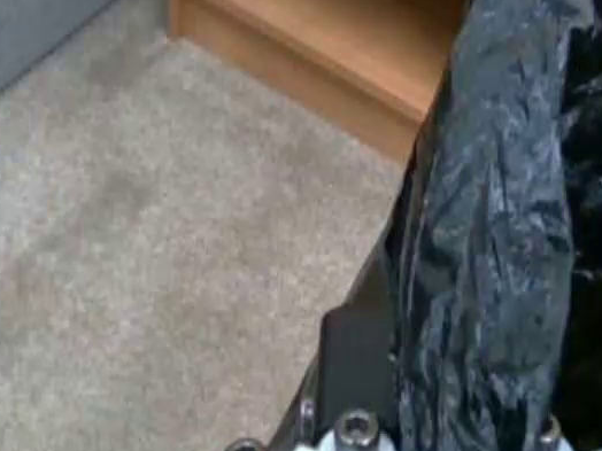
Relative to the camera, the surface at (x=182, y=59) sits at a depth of 71.2 cm.
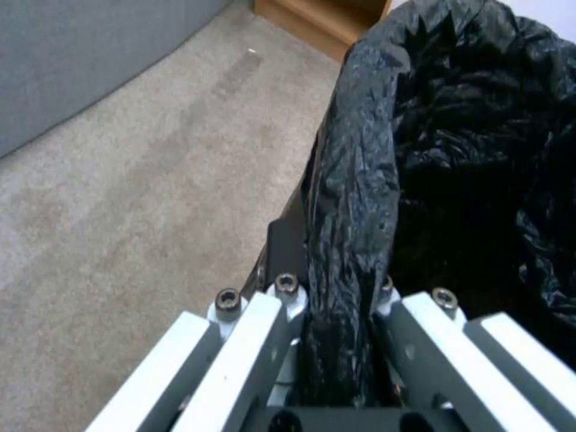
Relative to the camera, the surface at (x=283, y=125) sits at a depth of 69.0 cm.
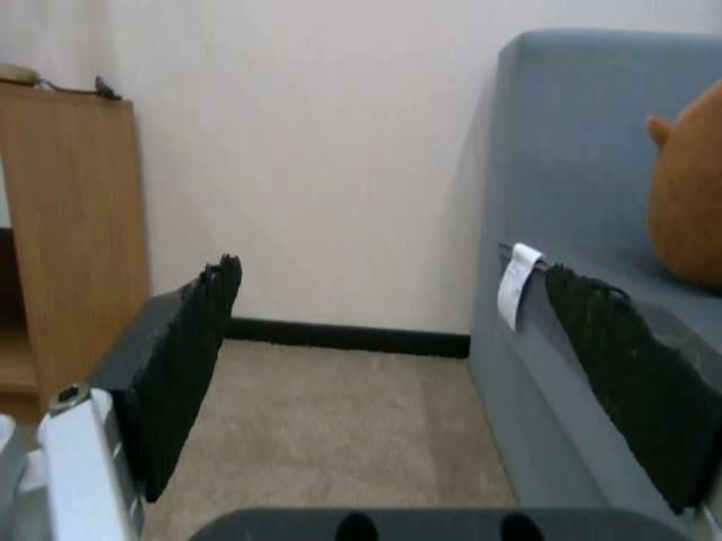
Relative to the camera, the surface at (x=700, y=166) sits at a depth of 41.0 cm.
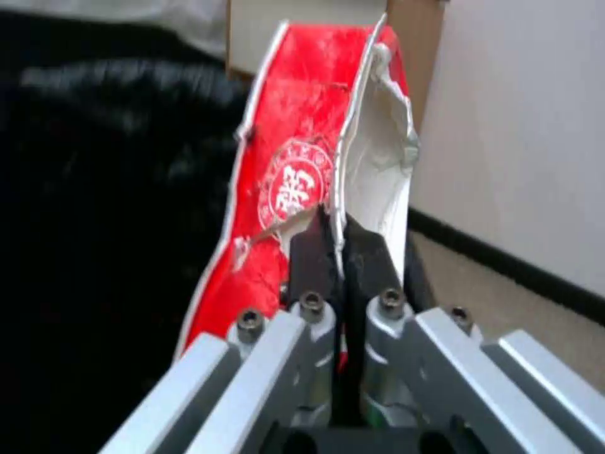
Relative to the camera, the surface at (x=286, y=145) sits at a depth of 16.8 cm.
